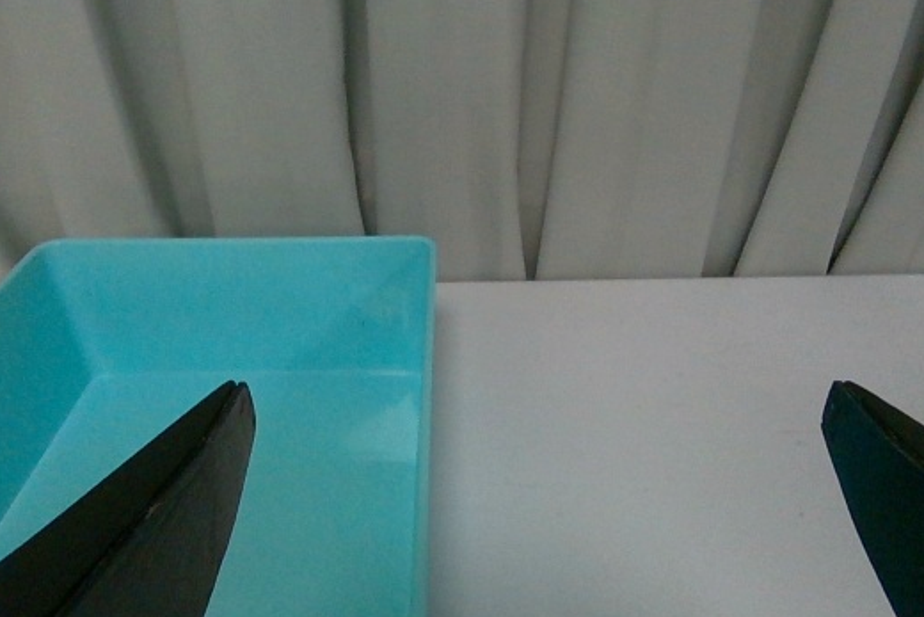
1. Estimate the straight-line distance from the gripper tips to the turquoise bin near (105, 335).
17.1 in
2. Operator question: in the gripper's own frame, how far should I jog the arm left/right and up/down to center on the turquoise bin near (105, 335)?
9.5 in left and 8.5 in down
